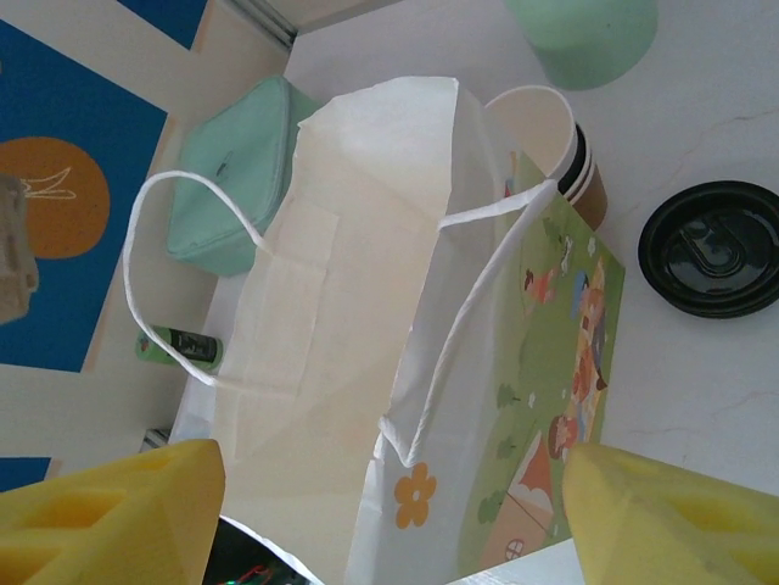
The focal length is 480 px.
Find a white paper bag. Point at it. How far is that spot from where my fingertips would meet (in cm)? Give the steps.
Where the fingertips would meet: pixel (394, 463), depth ≈ 9.4 cm
White paper bag: pixel (385, 243), depth ≈ 29.8 cm
Forward = object depth − fingertip depth = 29.8 − 9.4 = 20.4 cm
Right of the fingertips ≈ -0.3 cm
Down from the fingertips ≈ -6.4 cm
Total distance = √(forward² + right² + down²) = √(20.4² + (-0.3)² + (-6.4)²) = 21.4 cm
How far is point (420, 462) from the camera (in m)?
0.188
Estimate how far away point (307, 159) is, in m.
0.269
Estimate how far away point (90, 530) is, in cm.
6.0
